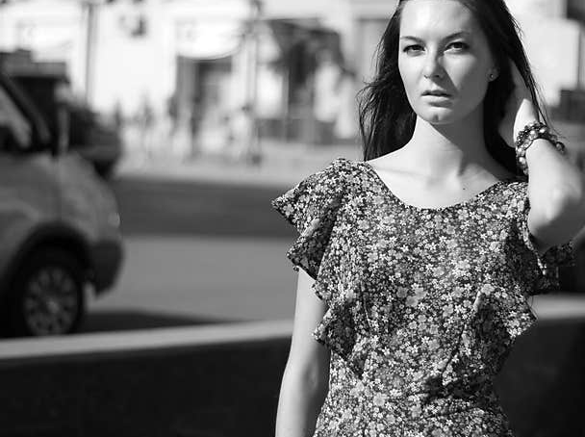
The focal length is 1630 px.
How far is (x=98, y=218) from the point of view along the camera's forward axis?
10.7 meters

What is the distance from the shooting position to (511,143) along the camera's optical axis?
2837 millimetres

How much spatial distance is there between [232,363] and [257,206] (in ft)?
66.1

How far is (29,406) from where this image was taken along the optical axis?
4756mm

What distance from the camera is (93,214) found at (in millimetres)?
10636

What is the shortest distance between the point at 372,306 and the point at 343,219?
0.17 meters

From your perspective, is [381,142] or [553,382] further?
[553,382]

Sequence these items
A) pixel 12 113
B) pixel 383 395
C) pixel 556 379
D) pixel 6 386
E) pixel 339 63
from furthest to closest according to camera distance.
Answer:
1. pixel 339 63
2. pixel 12 113
3. pixel 556 379
4. pixel 6 386
5. pixel 383 395

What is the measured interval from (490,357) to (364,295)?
0.24m

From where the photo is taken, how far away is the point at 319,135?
39215mm

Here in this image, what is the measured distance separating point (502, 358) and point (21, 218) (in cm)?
743

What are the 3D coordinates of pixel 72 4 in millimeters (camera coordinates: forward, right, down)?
(13175, -1774, -1727)

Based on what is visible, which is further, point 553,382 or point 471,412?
point 553,382

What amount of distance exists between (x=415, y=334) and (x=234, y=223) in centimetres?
1936

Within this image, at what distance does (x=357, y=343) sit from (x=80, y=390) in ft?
7.48

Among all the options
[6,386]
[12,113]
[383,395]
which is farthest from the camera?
[12,113]

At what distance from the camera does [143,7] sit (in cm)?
3319

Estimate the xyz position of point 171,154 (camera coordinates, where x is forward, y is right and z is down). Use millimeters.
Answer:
(38475, -2847, -1509)

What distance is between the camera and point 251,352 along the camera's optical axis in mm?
5374

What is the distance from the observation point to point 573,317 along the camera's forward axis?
20.8 ft

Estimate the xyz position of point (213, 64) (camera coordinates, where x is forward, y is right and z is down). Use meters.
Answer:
(41.41, -2.01, -3.89)

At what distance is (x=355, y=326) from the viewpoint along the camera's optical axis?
9.09ft
